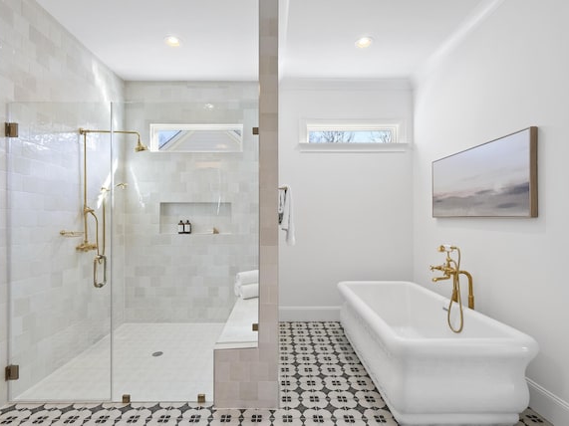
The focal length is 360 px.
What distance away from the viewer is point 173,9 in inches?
102

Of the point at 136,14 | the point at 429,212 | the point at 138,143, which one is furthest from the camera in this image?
the point at 429,212

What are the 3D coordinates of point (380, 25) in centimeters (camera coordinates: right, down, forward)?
(75, -148, 283)

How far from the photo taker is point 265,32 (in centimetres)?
217

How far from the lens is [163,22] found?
276cm

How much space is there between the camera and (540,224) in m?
2.16

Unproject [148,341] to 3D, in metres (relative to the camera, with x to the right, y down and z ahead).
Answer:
(-0.86, 0.82, 2.25)

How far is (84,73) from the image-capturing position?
3084 millimetres

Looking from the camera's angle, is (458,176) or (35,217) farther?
(458,176)

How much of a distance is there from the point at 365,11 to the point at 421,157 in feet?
5.49

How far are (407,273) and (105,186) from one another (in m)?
3.13

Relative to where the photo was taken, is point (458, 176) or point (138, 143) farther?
point (458, 176)

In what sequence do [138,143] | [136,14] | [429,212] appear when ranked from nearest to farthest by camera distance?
[138,143]
[136,14]
[429,212]

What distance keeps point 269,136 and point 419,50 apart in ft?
6.40

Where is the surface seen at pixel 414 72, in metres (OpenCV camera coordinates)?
(1.34, -1.46, 3.74)

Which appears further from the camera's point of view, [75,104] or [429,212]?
[429,212]

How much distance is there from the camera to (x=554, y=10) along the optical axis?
6.71ft

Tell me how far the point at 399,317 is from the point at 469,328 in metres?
0.97

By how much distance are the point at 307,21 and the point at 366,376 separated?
8.85 ft

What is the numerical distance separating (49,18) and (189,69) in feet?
4.09

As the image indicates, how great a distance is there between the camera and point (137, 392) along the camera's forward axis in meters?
2.22

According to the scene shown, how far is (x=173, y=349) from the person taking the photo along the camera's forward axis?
2.26 metres

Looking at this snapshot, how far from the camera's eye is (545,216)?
6.94 ft
